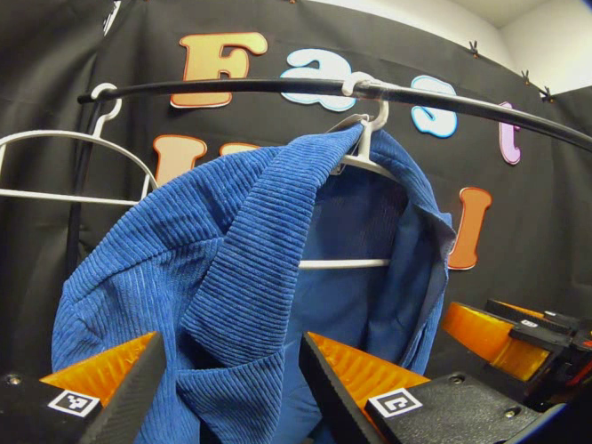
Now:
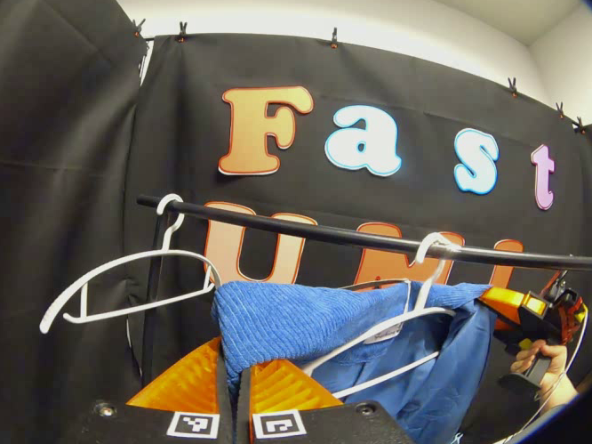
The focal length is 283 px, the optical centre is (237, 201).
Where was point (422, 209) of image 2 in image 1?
hidden
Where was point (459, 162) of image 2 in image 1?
[416, 104]
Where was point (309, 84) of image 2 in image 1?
[265, 30]
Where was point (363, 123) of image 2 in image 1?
[316, 63]
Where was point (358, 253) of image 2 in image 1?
hidden
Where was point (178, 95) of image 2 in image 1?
[138, 43]
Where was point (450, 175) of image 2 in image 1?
[407, 115]
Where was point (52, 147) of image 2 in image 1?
[12, 79]
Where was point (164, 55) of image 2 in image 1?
[128, 11]
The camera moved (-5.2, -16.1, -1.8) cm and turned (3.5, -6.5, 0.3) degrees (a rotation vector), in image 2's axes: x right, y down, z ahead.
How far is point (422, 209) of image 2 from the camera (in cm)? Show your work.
Same point in image 1: hidden, so can't triangulate
Depth by eye ≈ 68.9 cm
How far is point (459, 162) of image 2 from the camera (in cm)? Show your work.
Same point in image 1: (416, 104)
Lens distortion: too large to triangulate
Depth by eye ≈ 66.4 cm
